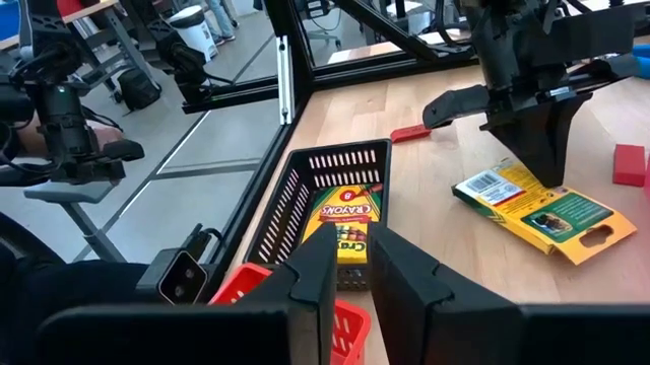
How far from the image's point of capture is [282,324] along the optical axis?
33mm

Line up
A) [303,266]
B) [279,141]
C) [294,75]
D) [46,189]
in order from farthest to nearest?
1. [46,189]
2. [294,75]
3. [279,141]
4. [303,266]

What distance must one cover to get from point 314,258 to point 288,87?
0.507 meters

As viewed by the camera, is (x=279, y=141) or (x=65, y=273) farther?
(x=65, y=273)

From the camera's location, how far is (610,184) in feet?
0.938

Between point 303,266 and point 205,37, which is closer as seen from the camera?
point 303,266

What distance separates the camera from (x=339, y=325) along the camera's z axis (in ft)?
0.697

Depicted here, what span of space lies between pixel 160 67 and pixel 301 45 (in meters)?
0.292

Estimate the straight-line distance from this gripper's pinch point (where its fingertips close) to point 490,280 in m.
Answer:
0.193

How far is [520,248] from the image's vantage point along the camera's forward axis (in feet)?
0.864

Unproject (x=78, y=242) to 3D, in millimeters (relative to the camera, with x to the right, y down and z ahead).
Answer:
(-1417, 362, 1890)

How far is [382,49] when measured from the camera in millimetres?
672

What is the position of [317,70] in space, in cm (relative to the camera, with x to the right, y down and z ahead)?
(-1.1, -21.2, 63.3)

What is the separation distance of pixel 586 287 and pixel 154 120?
11.777ft

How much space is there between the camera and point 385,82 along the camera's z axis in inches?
21.99

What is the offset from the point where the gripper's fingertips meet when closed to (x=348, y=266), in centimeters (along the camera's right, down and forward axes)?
(1.0, 5.0, 15.3)

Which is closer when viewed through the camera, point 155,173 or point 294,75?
point 294,75

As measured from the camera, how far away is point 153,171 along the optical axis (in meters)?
2.415

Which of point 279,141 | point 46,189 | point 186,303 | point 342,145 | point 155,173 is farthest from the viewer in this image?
point 155,173

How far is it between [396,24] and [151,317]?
577 millimetres

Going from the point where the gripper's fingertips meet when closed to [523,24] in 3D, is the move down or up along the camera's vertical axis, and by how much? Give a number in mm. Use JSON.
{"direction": "up", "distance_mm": 142}

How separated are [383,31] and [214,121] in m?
2.534

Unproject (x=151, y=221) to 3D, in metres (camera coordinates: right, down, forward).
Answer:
(-1.016, 0.244, 1.941)

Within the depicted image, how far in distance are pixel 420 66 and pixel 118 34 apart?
3.938m

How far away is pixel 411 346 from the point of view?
67mm

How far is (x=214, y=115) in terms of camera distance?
9.646 ft

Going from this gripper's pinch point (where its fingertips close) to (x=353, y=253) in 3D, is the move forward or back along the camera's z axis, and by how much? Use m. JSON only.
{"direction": "forward", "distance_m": 0.175}
